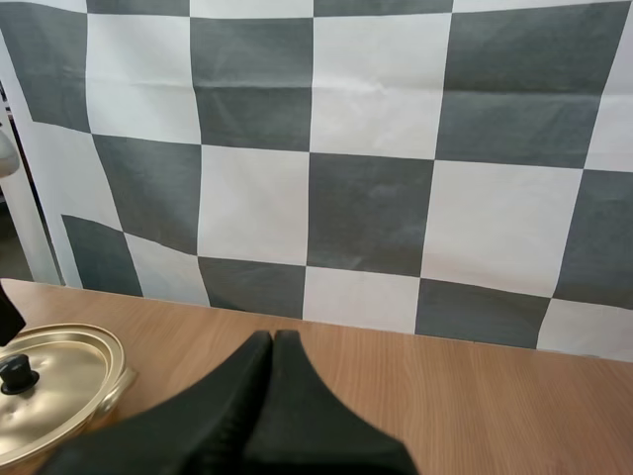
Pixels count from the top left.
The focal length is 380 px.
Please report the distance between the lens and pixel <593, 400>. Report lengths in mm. Depth: 427 mm.
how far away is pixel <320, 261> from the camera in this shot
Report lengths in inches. About 21.0 in from the camera.
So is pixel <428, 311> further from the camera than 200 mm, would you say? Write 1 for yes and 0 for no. 1
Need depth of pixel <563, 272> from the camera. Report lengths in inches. Looks like 17.8 in.
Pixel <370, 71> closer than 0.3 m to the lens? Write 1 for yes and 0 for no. 0
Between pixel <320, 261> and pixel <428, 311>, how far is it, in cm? Best guess: 16.1 cm.
